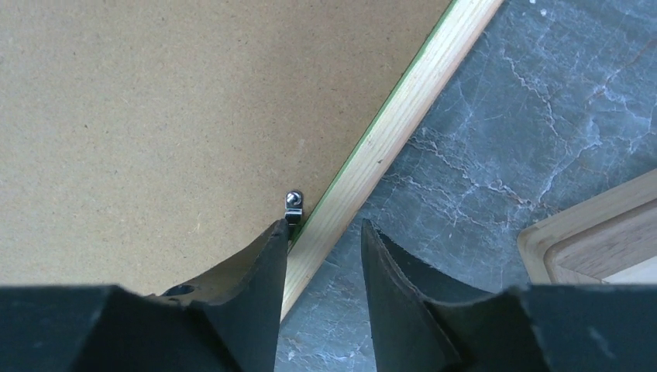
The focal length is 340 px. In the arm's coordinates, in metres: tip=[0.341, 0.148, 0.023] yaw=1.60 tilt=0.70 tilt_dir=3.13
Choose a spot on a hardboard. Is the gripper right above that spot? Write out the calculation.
Hardboard: pixel (187, 108)
Spot straight below the gripper: (324, 225)
Offset right in the image ≈ -0.058 m
Offset up in the image ≈ 0.052 m
Image right, in the arm's axes = (cos(yaw), sin(yaw)) = (cos(1.60), sin(1.60)) = (-0.029, 1.000)
Image up, in the arm's axes = (-sin(yaw), cos(yaw)) = (-1.000, -0.029)
Move = offset right × image right + offset up × image up = -0.058 × (-0.029, 1.000) + 0.052 × (-1.000, -0.029) = (-0.050, -0.060) m
Goal = tip + move = (0.341, 0.148) + (-0.050, -0.060) = (0.291, 0.088) m
Distance to move = √((-0.050)² + (-0.060)²) = 0.078 m
Lined up (within 0.02 m)? 0.078 ≥ 0.02, so no
